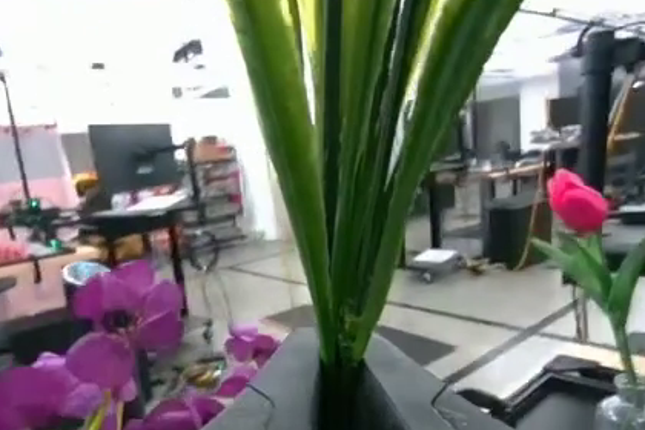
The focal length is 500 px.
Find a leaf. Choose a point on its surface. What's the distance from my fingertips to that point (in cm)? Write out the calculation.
Where the fingertips would meet: at (333, 345), depth ≈ 11.0 cm
Leaf: at (628, 274), depth ≈ 41.8 cm
Ahead = object depth - fingertip depth = 41.8 - 11.0 = 30.8 cm
Right of the fingertips ≈ 28.0 cm
Down from the fingertips ≈ -0.6 cm
Total distance = sqrt(ahead^2 + right^2 + down^2) = sqrt(30.8^2 + 28.0^2 + (-0.6)^2) = 41.6 cm
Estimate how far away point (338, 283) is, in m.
0.088
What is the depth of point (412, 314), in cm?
343.4
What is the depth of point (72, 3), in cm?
436.3
